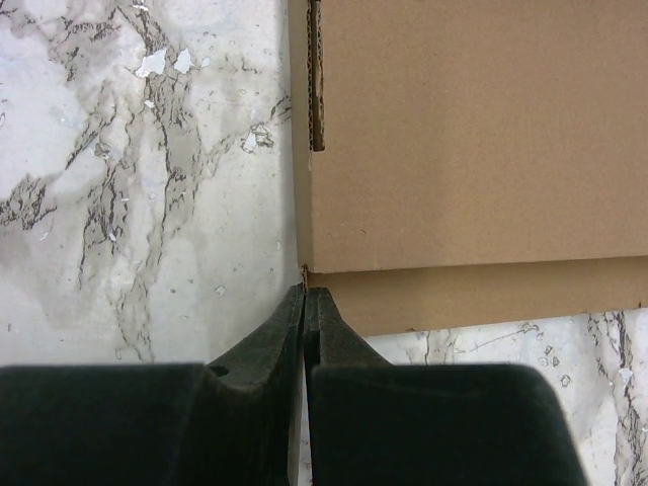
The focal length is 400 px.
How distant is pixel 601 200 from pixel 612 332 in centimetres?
8.6

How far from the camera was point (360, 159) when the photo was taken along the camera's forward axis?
133 mm

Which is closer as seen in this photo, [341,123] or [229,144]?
[341,123]

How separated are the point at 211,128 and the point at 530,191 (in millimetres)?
123

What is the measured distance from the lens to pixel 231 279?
0.156 m

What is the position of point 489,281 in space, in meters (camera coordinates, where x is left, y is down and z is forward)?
(-0.067, 0.015, 0.162)

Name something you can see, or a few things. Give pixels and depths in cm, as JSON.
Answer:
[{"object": "box", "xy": [476, 133], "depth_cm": 14.2}]

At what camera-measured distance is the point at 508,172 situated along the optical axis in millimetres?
146

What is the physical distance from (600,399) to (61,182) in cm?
26.2

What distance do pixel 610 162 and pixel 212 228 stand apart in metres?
0.157

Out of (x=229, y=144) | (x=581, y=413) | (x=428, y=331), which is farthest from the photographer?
(x=581, y=413)

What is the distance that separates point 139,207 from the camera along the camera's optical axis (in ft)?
0.483

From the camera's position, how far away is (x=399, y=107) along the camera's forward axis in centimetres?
13.5

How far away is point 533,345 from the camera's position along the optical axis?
18.9 cm

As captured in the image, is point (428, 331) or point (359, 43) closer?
point (359, 43)

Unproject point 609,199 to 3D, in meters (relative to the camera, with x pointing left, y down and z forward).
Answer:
(-0.111, -0.018, 0.155)

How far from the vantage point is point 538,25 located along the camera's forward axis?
0.147 metres

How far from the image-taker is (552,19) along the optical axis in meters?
0.148
